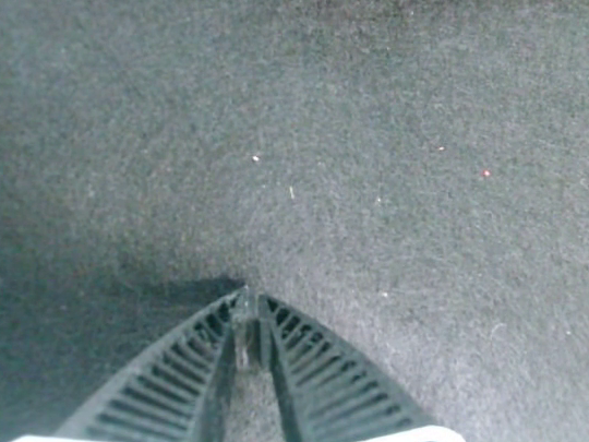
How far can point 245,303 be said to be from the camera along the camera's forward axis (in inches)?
5.04

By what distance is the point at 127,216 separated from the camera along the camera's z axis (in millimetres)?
134

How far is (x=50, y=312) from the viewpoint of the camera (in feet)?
0.422

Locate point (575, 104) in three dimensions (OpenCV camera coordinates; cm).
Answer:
(9.6, -4.0, 16.9)

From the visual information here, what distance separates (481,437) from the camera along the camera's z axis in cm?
14.5

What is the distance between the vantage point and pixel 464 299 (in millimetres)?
150

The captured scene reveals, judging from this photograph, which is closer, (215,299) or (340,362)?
(340,362)

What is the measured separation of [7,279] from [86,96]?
53 millimetres

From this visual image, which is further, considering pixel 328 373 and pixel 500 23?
pixel 500 23

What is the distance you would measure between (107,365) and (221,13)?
0.104 meters

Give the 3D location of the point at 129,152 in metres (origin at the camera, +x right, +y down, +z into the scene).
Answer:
(-0.045, -0.019, 0.136)

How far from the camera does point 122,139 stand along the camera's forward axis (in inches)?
5.36

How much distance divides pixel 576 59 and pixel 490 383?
11.5 cm

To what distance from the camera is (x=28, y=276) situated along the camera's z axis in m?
0.128

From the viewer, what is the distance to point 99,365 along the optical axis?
0.128 m

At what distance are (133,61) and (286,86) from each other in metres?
0.044

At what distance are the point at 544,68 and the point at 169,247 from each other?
5.42 inches

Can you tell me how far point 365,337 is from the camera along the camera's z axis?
0.142 m

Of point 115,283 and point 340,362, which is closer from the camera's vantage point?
point 340,362

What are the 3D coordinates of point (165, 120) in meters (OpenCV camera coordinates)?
(-0.036, -0.028, 0.139)

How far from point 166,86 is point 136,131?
0.61 inches
